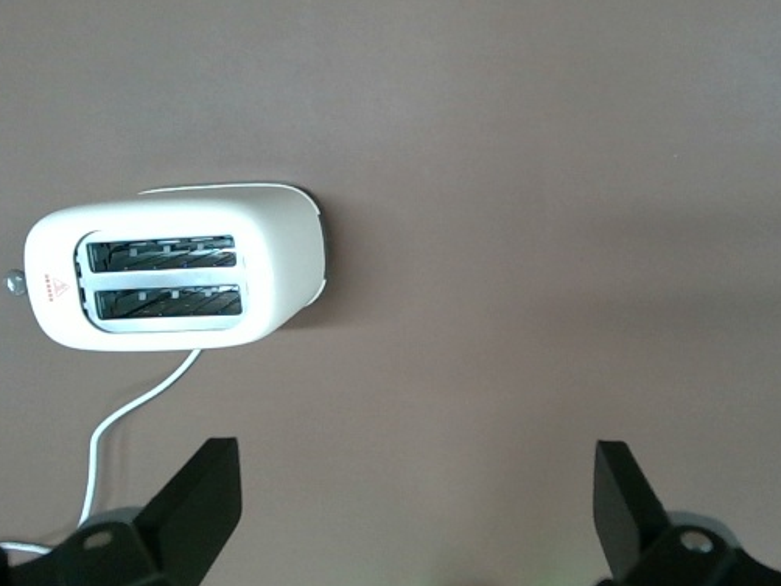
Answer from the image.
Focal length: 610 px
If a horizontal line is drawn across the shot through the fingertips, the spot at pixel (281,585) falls below it.
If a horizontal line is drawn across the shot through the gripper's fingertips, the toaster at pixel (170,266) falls above it.
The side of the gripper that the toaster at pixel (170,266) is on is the left.
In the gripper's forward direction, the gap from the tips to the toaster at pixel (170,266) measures 14.5 inches.
